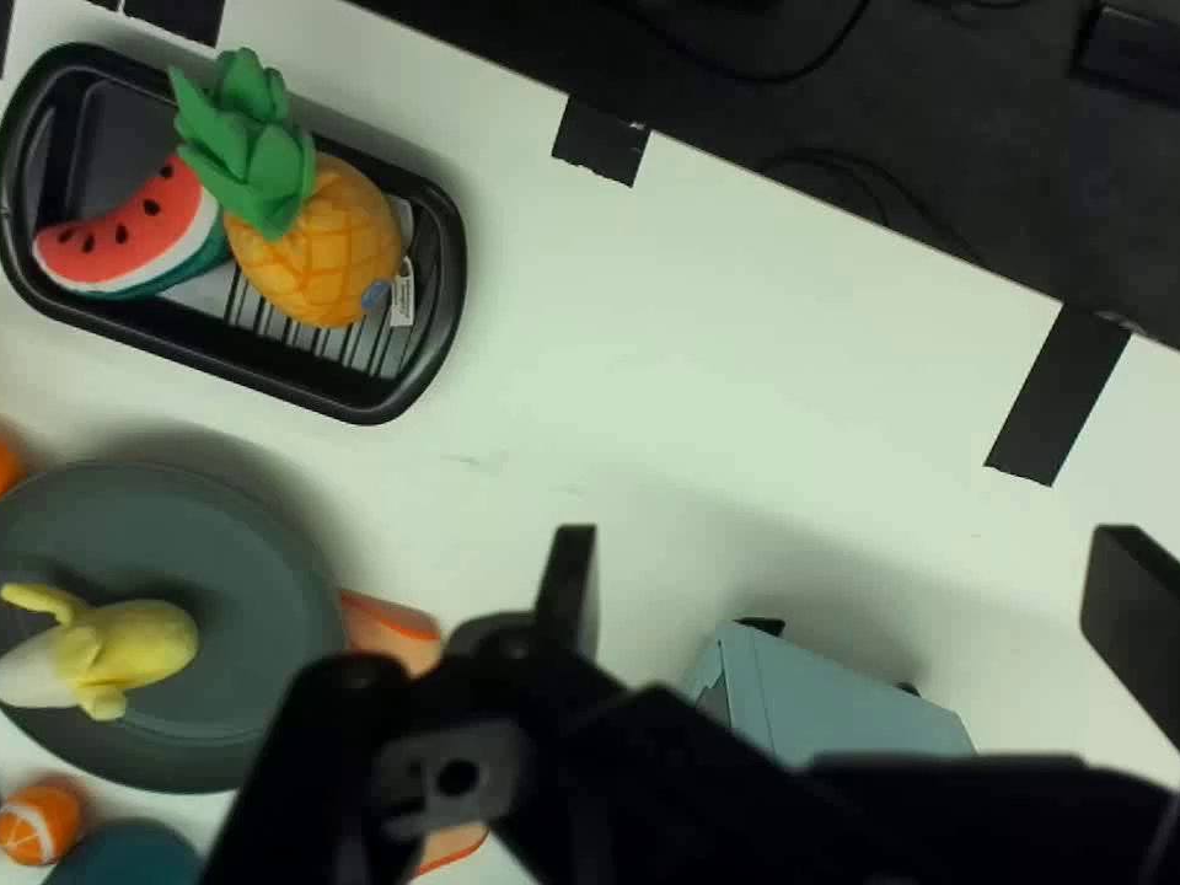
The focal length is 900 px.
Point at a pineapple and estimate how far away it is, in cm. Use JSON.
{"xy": [323, 247], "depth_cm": 44.4}
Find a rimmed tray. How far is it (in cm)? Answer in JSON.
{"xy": [122, 128], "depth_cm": 50.4}
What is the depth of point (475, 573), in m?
0.609
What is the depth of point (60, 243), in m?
0.489
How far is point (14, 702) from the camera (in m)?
0.567
